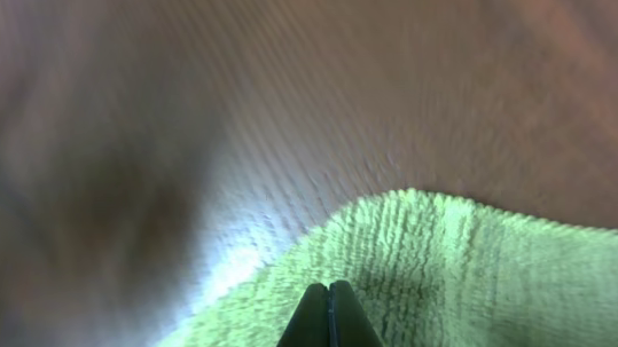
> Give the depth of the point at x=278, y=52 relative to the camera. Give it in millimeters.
Roughly 135 mm from the viewpoint.
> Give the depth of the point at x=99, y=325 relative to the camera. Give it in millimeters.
Roughly 139 mm from the viewpoint.
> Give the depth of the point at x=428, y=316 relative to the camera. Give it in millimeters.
Roughly 104 mm from the viewpoint.
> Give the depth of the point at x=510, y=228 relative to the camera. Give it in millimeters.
Roughly 100 mm from the viewpoint.
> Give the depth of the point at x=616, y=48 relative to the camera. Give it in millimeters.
Roughly 100 mm from the viewpoint.
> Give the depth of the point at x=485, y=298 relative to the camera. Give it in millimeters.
Roughly 100 mm from the viewpoint.
